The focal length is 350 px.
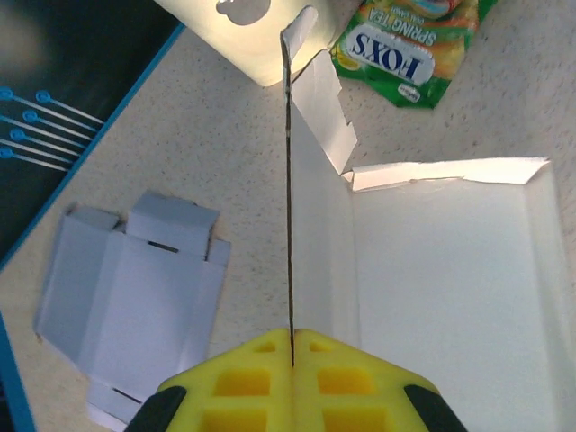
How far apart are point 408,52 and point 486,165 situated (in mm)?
135

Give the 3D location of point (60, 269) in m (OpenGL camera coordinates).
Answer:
(-0.356, -0.078, -0.544)

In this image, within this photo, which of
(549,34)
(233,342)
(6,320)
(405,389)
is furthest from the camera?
(6,320)

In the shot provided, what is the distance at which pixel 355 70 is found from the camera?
1.210 ft

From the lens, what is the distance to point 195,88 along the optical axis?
1.597 ft

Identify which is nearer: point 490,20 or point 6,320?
point 490,20

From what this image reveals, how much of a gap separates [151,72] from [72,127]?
0.520ft

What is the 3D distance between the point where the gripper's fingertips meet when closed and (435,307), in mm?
242

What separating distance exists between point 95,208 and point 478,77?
0.540 metres

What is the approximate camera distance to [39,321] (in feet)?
1.815

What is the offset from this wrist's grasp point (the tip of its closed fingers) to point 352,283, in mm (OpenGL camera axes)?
(57, -24, -232)

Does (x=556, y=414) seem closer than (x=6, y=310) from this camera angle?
Yes

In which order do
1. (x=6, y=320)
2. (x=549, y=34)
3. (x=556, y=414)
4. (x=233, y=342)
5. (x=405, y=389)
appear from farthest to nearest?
(x=6, y=320)
(x=233, y=342)
(x=549, y=34)
(x=556, y=414)
(x=405, y=389)

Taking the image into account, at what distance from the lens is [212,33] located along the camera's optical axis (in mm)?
331

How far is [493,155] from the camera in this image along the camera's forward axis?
313mm

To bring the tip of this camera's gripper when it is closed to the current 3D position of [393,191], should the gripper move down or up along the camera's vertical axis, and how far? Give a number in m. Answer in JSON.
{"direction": "up", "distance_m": 0.061}

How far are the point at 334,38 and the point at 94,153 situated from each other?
41.7 cm

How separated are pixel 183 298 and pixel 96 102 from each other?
1.163 feet

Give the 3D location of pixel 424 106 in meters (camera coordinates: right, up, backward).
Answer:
(0.132, 0.111, -0.344)

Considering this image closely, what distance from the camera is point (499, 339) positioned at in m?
0.276

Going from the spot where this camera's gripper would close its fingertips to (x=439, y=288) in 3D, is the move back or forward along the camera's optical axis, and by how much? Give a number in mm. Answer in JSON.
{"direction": "forward", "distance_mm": 206}

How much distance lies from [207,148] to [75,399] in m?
0.413

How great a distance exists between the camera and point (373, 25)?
1.139ft

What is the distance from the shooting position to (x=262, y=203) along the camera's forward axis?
41.3 centimetres

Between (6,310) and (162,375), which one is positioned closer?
(162,375)

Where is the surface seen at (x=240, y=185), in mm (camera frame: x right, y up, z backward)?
(-59, 41, -430)

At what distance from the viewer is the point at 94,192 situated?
55.3 cm
